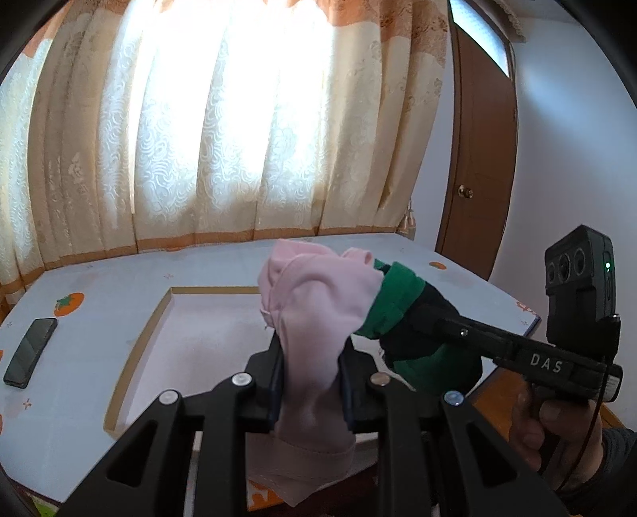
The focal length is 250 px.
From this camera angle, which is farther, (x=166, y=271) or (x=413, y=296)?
(x=166, y=271)

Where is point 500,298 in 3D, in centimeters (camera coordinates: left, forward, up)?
(-44.3, 44.3, -6.6)

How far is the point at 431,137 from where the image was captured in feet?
2.489

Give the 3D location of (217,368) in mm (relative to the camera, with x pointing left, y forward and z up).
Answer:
(109, 254, -114)

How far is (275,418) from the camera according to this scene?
0.068 meters

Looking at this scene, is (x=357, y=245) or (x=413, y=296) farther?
(x=357, y=245)

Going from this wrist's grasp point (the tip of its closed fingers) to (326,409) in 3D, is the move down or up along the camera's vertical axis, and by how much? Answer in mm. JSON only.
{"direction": "down", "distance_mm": 22}

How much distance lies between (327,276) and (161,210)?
1.816 feet

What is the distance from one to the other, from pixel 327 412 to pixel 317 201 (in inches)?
24.97

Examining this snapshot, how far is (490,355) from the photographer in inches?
3.82

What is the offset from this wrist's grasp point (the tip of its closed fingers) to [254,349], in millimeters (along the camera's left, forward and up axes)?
(71, 158, -64)

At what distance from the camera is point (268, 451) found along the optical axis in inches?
3.43

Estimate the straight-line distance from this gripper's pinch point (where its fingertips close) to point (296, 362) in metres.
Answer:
0.040

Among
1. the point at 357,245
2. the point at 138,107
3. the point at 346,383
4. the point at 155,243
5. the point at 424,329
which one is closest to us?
the point at 346,383

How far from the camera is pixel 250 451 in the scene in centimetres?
8.9

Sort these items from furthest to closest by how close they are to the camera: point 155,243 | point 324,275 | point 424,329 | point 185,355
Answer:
1. point 155,243
2. point 185,355
3. point 424,329
4. point 324,275

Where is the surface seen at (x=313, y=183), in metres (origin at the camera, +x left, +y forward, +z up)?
(-0.004, 0.626, 0.234)

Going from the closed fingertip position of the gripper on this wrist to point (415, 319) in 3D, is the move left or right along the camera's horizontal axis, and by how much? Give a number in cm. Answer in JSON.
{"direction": "right", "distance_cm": 6.1}

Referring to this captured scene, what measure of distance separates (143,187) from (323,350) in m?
0.568

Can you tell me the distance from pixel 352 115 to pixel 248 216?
389 millimetres

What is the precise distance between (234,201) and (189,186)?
122 millimetres

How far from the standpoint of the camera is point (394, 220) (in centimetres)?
81.1

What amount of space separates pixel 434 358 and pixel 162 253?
607 millimetres

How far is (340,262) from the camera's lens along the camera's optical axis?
4.15 inches

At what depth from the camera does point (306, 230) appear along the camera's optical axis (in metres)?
0.696

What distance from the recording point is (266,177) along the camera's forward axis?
56.1cm
